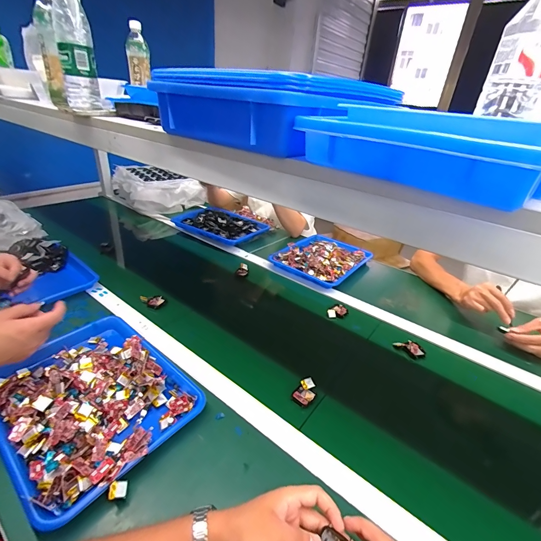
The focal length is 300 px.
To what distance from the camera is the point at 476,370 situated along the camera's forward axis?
73.2 cm

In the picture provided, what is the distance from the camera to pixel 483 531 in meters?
0.43

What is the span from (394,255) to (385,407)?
1.48 m

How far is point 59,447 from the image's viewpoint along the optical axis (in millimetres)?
424

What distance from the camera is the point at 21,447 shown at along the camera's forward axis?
0.42m

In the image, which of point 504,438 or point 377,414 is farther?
point 377,414

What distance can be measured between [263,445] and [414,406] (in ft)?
2.83

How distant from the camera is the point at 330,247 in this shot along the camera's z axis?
106.0 cm

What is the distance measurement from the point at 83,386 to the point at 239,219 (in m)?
0.82

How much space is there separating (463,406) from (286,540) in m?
0.97

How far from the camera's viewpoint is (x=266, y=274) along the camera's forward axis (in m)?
1.25

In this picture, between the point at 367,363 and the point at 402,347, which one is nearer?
the point at 402,347

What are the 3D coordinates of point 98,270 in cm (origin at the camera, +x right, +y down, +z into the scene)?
(-82.3, 0.1, 145.2)

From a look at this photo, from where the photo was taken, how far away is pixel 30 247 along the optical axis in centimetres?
83.8

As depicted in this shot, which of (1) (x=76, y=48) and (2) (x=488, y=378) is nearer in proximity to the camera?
(1) (x=76, y=48)

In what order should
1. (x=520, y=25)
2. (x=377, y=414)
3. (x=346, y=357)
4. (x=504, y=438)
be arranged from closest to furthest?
(x=520, y=25) < (x=504, y=438) < (x=377, y=414) < (x=346, y=357)

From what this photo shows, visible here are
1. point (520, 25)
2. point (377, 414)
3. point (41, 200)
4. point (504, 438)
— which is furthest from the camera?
point (41, 200)

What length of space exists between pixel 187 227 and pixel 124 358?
0.67m

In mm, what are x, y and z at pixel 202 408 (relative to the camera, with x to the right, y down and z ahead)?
(-109, 223, 490)

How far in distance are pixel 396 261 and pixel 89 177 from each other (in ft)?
7.11

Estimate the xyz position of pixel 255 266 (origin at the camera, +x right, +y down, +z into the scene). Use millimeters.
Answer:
(-62, -16, 1218)

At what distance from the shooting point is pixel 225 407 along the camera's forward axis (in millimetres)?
516

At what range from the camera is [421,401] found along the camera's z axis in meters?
1.10
